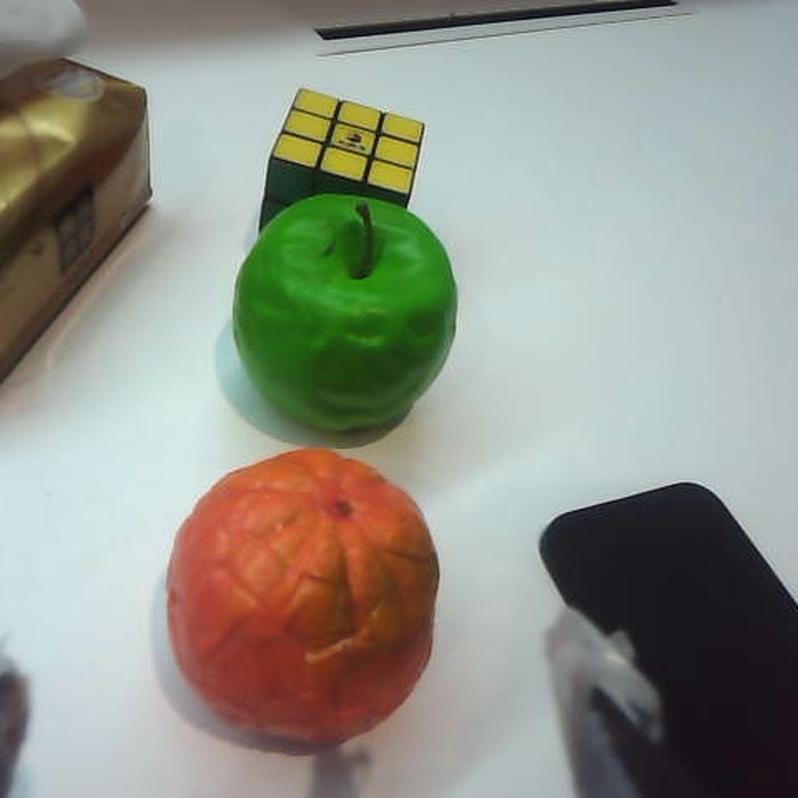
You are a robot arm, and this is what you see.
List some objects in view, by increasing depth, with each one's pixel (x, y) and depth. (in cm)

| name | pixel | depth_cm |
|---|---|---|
| orange fruit | [303, 584] | 16.8 |
| green apple | [344, 308] | 23.2 |
| rubik's cube | [325, 143] | 30.4 |

